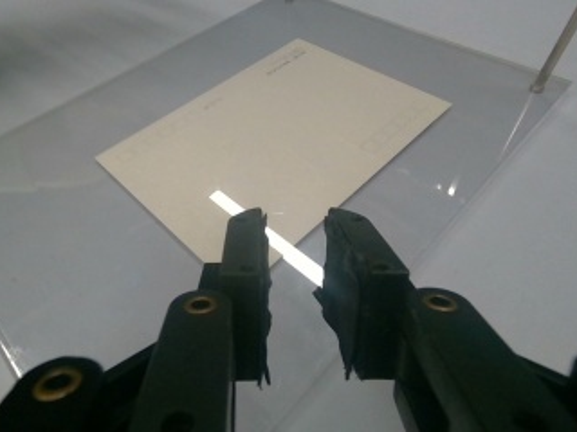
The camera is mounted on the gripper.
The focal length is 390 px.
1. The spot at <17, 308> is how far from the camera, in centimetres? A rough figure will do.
17 centimetres
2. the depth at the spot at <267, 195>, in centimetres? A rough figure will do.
21 centimetres
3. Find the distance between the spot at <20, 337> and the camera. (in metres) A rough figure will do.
0.16 metres
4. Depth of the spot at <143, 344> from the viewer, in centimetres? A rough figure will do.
16 centimetres
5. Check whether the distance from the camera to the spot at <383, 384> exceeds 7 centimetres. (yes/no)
Yes
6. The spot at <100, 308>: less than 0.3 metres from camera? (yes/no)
Yes
